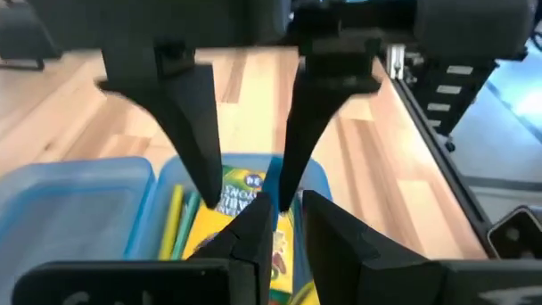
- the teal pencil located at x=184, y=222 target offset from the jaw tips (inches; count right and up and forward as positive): [-2.8, -3.0, +4.1]
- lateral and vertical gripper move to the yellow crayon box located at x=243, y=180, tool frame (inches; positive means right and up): [-0.9, -1.8]
